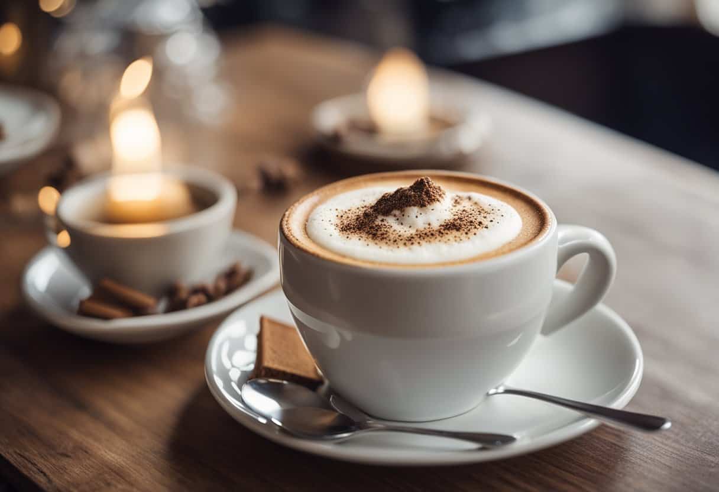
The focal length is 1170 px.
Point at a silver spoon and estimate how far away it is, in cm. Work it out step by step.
Location: (542, 396)
Edge pixels: (329, 399), (669, 419)
Apparent size = √((669 − 329)² + (419 − 399)²) = 341 px
Real size ≈ 11.6 cm
Depth = focal length × real size / apparent size = 1170 × 11.6 / 341 = 39.8 cm
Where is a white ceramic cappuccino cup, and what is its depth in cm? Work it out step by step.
Location: (437, 318)
Edge pixels: (308, 344), (612, 278)
Apparent size = √((612 − 308)² + (344 − 278)²) = 311 px
Real size ≈ 11.0 cm
Depth = focal length × real size / apparent size = 1170 × 11.0 / 311 = 41.4 cm
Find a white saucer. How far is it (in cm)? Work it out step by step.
Location: (535, 424)
Edge pixels: (212, 392), (636, 388)
Apparent size = √((636 − 212)² + (392 − 388)²) = 424 px
Real size ≈ 15.8 cm
Depth = focal length × real size / apparent size = 1170 × 15.8 / 424 = 43.6 cm
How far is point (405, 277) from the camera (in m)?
0.392
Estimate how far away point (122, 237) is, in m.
0.518
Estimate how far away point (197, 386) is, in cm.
47.6
